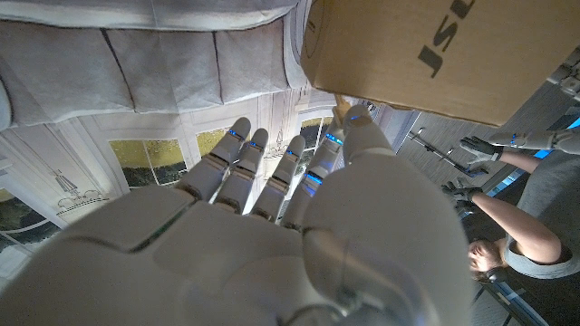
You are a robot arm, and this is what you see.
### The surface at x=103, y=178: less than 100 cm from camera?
yes

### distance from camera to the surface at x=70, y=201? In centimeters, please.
Around 50.4 cm.

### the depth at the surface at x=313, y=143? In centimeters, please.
Maybe 76.9 cm.

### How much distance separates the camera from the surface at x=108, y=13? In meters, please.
0.341 m or so.

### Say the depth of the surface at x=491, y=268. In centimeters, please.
Approximately 115.8 cm.

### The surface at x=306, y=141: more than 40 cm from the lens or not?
yes

